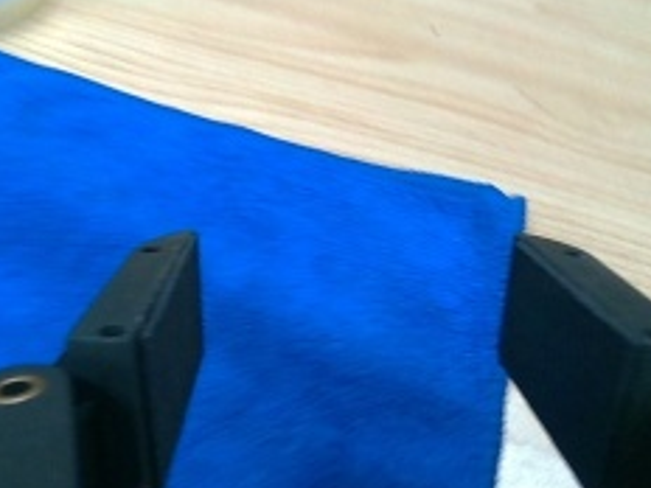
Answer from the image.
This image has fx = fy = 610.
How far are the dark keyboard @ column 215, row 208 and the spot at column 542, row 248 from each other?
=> I can't answer that: there isn't a dark keyboard in the photo.
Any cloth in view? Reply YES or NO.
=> YES
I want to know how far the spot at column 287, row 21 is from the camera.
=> That's 10 inches.
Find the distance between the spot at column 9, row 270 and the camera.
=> The camera is 6 inches from the spot at column 9, row 270.
